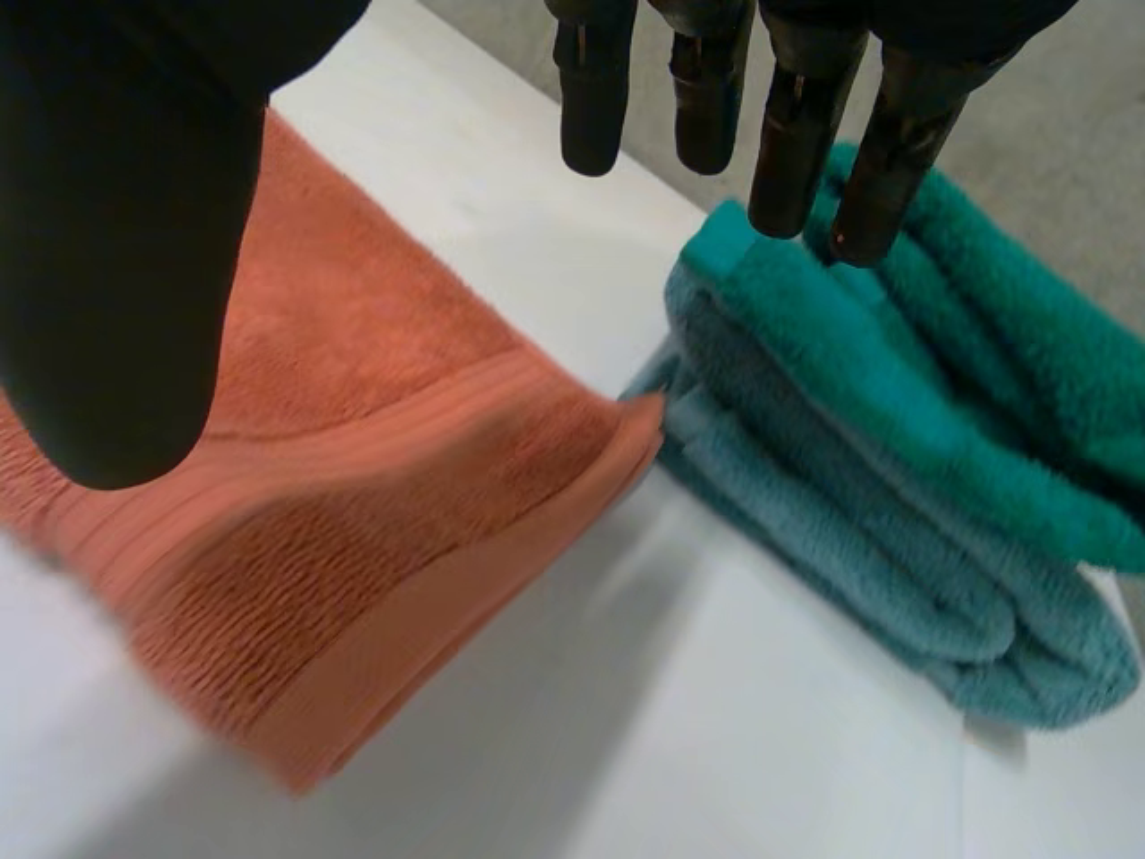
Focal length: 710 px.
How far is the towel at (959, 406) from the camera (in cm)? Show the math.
True span: about 13.5 cm
Edge pixels: (814, 585), (1061, 283)
Span in pixels = sqrt((1061 - 814)^2 + (585 - 283)^2) = 390 px
Distance from the camera = focal length * true span / span in pixels = 710 * 13.5 / 390 = 24.6 cm
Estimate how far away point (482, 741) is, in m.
0.17
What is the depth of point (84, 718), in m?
0.14
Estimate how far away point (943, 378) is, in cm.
25.5
